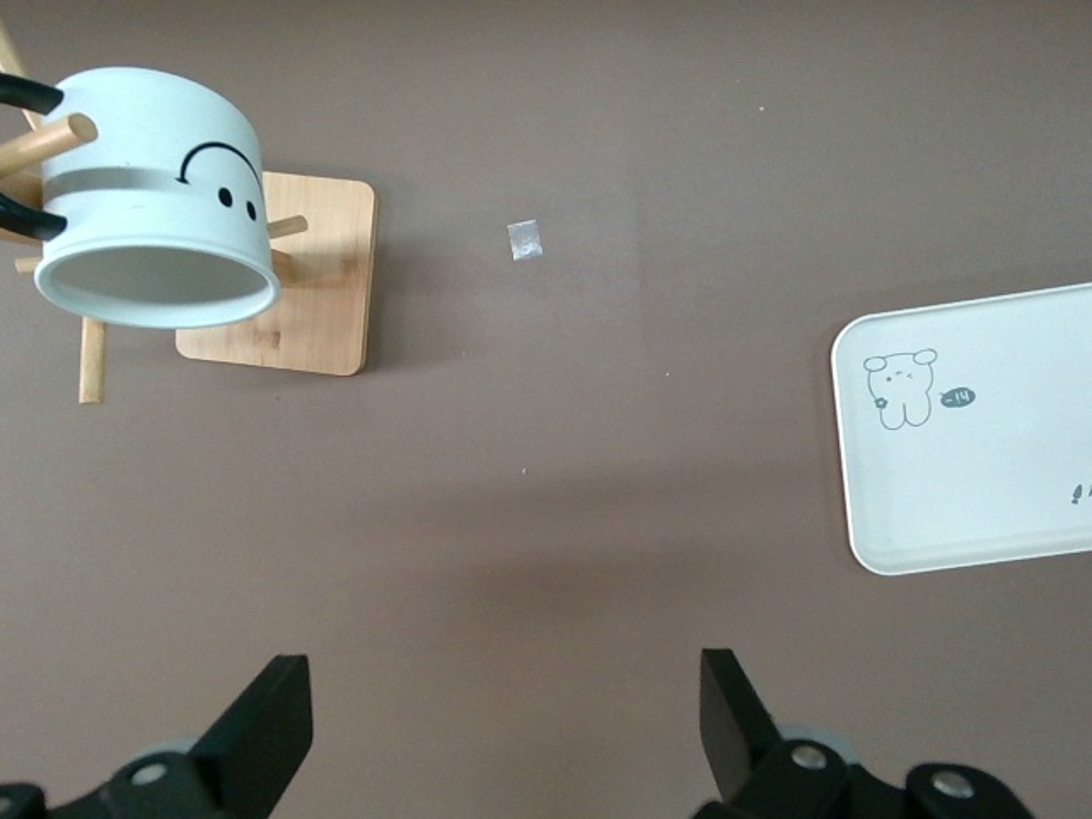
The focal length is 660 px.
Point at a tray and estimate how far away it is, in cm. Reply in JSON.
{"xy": [964, 400], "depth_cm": 53.8}
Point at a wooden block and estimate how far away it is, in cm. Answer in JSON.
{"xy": [313, 331], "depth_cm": 54.6}
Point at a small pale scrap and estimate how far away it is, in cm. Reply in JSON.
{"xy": [524, 239], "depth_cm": 54.2}
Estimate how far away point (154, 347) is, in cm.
56.4
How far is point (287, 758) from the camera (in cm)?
13.7
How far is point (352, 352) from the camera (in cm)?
54.6
